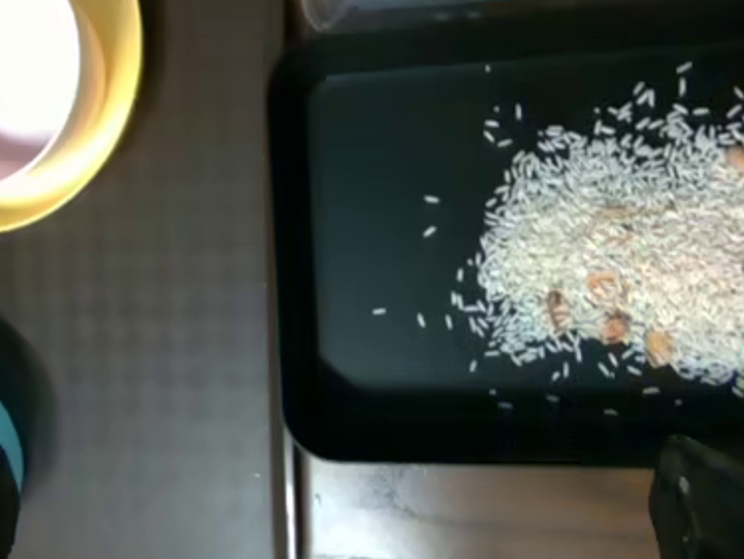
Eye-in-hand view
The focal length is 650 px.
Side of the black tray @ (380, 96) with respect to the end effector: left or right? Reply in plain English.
Horizontally, the black tray @ (380, 96) is offset from the gripper to the right.
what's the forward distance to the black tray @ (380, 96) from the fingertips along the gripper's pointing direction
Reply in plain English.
Along where the gripper points, the separation between its tips and the black tray @ (380, 96) is 241 millimetres.
